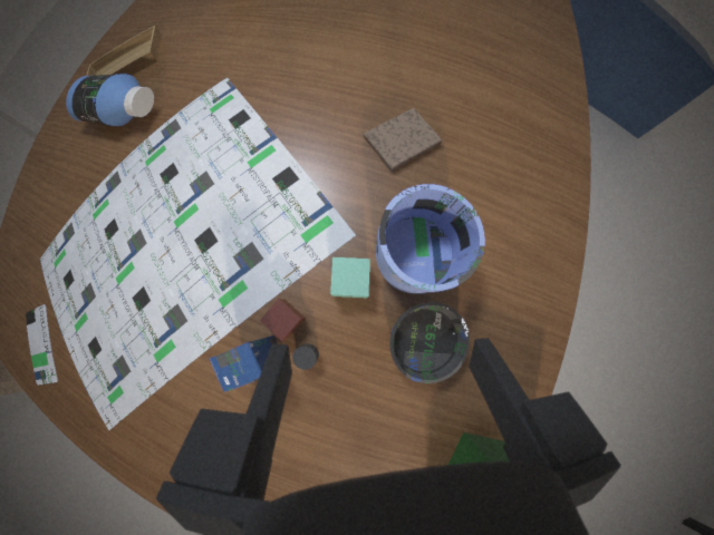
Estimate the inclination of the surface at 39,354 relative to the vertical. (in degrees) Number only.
90

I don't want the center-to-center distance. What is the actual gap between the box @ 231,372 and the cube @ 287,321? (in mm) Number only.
5

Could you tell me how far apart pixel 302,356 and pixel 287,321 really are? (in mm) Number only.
25

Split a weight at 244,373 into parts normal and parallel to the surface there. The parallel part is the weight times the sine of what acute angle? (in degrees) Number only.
0

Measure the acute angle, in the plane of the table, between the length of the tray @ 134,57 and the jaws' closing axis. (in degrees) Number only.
16

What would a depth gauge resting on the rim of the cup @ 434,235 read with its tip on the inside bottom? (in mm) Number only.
49

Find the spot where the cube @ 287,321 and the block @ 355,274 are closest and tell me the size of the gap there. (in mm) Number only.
25

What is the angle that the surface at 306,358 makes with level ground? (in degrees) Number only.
0

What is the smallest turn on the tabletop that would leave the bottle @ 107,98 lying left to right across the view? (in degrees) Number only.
19

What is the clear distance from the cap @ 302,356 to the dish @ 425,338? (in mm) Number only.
48

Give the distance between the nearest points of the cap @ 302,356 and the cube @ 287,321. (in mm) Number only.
10

